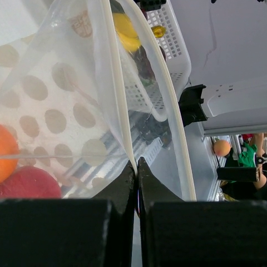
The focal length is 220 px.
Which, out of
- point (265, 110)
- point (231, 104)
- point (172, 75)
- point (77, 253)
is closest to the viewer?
point (77, 253)

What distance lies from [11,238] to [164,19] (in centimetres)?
58.4

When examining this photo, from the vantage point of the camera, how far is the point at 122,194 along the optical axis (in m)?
0.09

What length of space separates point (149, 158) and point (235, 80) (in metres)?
0.45

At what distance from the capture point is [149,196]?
0.08m

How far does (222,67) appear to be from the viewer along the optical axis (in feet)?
2.47

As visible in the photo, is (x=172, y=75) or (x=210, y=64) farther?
(x=210, y=64)

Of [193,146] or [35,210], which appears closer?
[35,210]

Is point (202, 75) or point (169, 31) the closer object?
point (169, 31)

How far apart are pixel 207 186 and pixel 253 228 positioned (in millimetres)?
935

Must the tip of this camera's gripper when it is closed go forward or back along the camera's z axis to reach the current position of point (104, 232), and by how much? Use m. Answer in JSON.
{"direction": "back", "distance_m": 0.114}

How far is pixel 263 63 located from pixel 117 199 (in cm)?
77.9

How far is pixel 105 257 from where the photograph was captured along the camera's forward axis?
0.117 ft

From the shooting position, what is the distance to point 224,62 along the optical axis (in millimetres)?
738

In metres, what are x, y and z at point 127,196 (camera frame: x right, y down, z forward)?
(-0.002, 0.024, 0.082)

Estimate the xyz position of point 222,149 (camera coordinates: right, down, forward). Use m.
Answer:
(0.404, 0.070, 0.981)

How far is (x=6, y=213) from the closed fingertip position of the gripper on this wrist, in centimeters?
11.8

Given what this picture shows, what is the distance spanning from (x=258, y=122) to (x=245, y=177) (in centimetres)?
29.4

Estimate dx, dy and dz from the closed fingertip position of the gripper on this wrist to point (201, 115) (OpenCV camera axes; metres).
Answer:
(0.166, -0.062, 0.386)

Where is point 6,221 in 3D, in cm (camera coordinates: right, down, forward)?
(-1.9, 1.3, 3.3)

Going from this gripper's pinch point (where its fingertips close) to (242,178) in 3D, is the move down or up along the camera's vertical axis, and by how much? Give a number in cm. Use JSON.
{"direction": "down", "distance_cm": 18.1}

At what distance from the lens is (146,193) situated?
0.09 m

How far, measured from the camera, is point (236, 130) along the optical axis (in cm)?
82.6

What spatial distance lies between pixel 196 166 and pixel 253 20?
51.2cm

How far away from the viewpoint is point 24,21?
0.33 m

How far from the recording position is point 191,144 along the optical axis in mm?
808

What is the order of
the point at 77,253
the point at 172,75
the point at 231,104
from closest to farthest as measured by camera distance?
the point at 77,253 < the point at 231,104 < the point at 172,75
